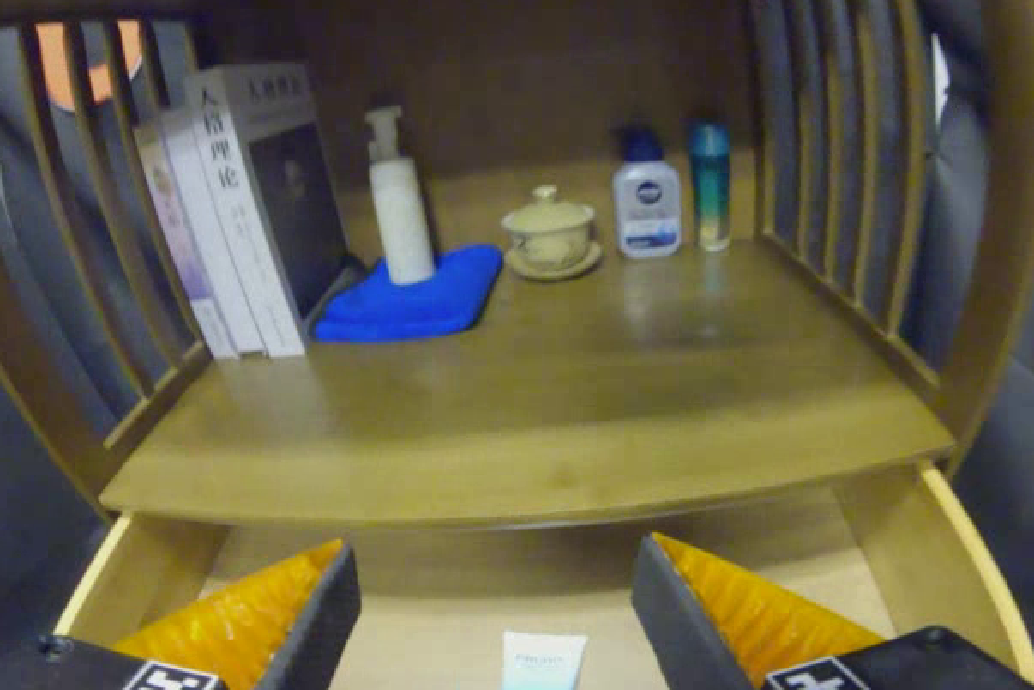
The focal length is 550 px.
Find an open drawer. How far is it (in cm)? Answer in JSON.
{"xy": [942, 548], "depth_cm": 19.8}
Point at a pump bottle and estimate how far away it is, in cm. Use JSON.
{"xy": [398, 201], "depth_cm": 48.4}
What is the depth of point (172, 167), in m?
0.355
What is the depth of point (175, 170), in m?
0.356
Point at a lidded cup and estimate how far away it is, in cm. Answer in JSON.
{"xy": [551, 232], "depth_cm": 45.6}
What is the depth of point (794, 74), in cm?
33.9
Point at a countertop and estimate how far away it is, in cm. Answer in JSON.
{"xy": [556, 393], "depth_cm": 33.8}
